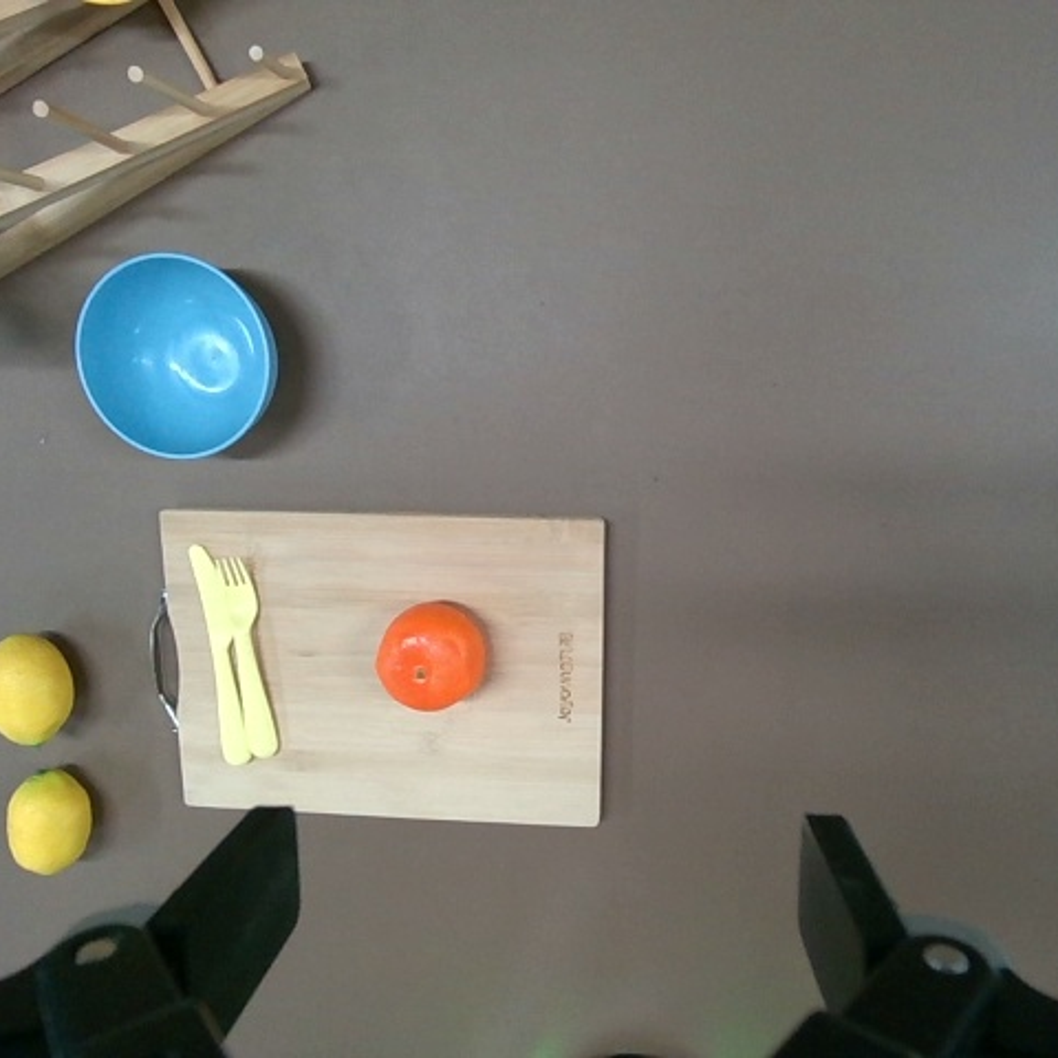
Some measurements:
Planning a pinch grasp: is the orange narrower than the 0.15m finger gap? Yes or no?
Answer: yes
Determine whether the wooden cutting board is narrower than 0.2m. Yes or no?
Answer: no
